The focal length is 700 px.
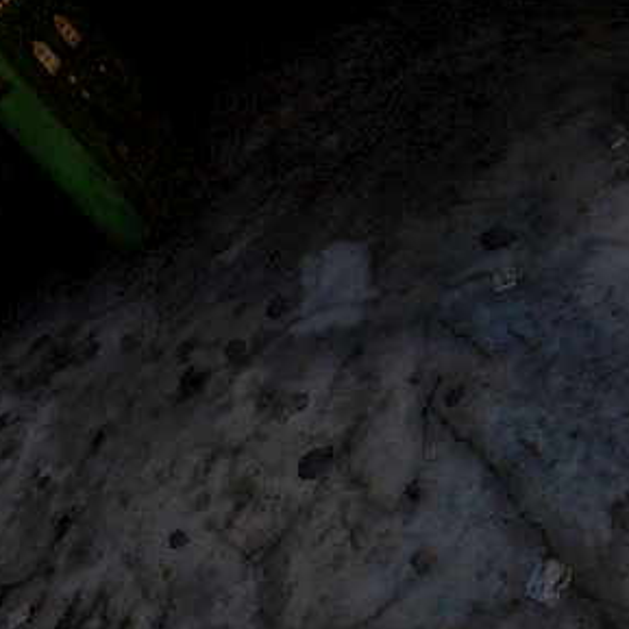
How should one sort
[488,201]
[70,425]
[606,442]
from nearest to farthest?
[606,442] → [488,201] → [70,425]

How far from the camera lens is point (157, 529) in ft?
12.4

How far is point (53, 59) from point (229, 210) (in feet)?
6.12

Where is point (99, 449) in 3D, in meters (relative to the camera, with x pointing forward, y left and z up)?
(4.47, 1.38, -0.83)

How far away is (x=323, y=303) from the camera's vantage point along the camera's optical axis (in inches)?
168

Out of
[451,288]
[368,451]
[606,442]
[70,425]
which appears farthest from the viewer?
[70,425]

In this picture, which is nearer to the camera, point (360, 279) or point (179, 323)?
point (360, 279)

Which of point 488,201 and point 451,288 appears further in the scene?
point 488,201

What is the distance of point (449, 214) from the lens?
419 centimetres

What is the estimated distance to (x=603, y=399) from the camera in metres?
3.01

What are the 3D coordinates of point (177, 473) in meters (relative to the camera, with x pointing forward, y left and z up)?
(3.97, 0.78, -0.85)

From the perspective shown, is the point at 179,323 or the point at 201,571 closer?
the point at 201,571

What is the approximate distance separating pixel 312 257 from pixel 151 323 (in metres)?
1.37

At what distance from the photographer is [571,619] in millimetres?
2596

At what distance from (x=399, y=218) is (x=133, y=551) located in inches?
95.4

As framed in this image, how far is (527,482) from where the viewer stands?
295cm

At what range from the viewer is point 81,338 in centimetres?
552

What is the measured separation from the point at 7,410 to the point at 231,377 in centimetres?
224

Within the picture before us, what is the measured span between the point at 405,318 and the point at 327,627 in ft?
5.00

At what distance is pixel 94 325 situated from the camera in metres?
5.55

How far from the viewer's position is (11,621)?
3839 millimetres

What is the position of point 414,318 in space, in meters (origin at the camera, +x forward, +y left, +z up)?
(3.80, -0.50, 0.01)

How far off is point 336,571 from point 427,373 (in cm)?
99
